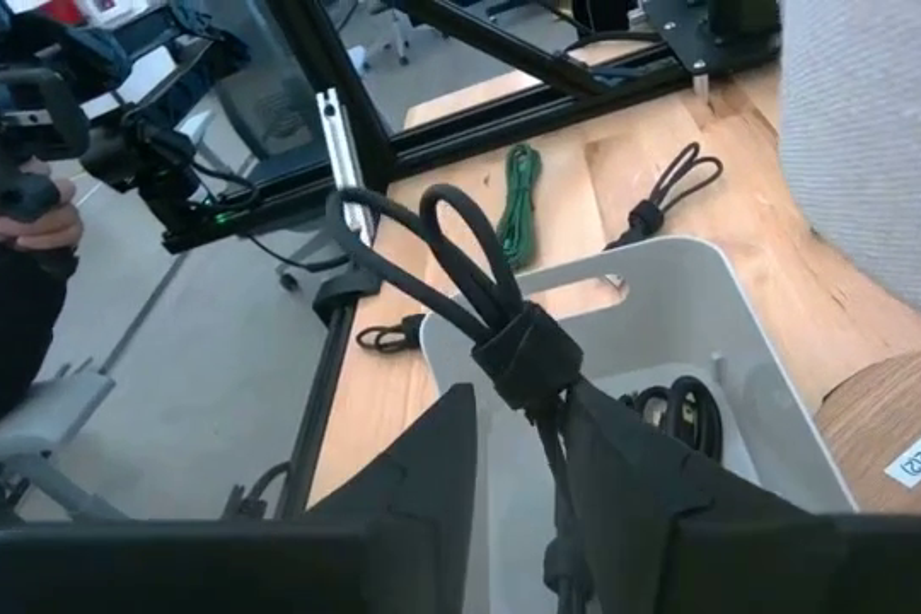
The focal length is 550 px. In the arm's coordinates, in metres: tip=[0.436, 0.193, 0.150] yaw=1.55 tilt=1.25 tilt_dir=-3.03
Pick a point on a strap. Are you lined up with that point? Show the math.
Strap: at (527, 362)
Where the gripper would land, going straight down: (524, 404)
Offset right in the picture: about 0.003 m
Offset up in the picture: about 0.004 m
Picture right, in the arm's axes = (cos(yaw), sin(yaw)) = (cos(1.55), sin(1.55)) = (0.021, 1.000)
Picture up, in the arm's axes = (-sin(yaw), cos(yaw)) = (-1.000, 0.021)
Move = offset right * picture right + offset up * picture up = 0.003 * (0.021, 1.000) + 0.004 * (-1.000, 0.021) = (-0.004, 0.003) m
Target = tip + move = (0.436, 0.193) + (-0.004, 0.003) = (0.432, 0.196) m
Distance to move = sqrt((-0.004)^2 + 0.003^2) = 0.005 m
Lined up (within 0.02 m)? 0.005 < 0.02, so yes
